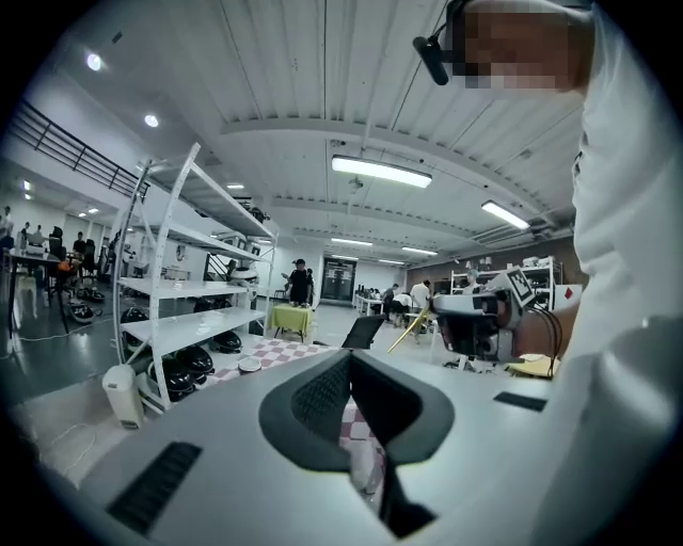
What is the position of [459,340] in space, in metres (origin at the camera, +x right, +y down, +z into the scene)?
(0.200, 0.120, 0.236)

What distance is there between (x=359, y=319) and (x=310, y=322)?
205.6 centimetres

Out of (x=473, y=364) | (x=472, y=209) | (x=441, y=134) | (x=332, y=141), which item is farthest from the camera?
(x=472, y=209)

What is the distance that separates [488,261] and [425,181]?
319.5 centimetres

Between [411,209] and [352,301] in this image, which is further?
[352,301]

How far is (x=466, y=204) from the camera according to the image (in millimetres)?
2464

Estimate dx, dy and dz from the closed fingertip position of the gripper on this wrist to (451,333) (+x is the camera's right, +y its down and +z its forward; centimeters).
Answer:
(17.7, 5.2, 13.0)

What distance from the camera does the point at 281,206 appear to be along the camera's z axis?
10.549 ft

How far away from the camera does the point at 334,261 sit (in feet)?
18.555

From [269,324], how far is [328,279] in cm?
303.2

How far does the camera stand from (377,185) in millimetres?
2510

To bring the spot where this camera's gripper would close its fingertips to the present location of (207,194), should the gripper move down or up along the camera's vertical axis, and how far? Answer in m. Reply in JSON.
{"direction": "up", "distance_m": 0.764}

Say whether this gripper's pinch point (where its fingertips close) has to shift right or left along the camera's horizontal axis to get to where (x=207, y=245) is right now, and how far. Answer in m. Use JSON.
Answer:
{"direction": "left", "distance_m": 1.538}

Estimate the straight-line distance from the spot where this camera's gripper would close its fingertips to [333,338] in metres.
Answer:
3.643

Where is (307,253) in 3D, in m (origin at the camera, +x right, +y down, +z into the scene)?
(-1.350, -0.703, 5.764)

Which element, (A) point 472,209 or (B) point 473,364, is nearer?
(B) point 473,364

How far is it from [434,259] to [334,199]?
3.783 meters

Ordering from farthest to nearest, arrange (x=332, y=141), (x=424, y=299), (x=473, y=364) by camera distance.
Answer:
(x=424, y=299) → (x=473, y=364) → (x=332, y=141)

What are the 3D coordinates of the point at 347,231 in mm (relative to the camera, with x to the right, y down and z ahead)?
(76, -1282, 4988)

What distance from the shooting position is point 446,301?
22.3 cm

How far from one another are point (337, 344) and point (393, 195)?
3.089 m

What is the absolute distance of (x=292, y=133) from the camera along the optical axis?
135.0cm

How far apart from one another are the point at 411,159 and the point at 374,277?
4.213 metres

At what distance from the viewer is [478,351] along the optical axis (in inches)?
8.43

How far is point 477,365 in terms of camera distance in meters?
2.001

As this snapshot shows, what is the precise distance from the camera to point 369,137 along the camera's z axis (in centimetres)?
135.1

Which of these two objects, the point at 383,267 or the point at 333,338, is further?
the point at 383,267
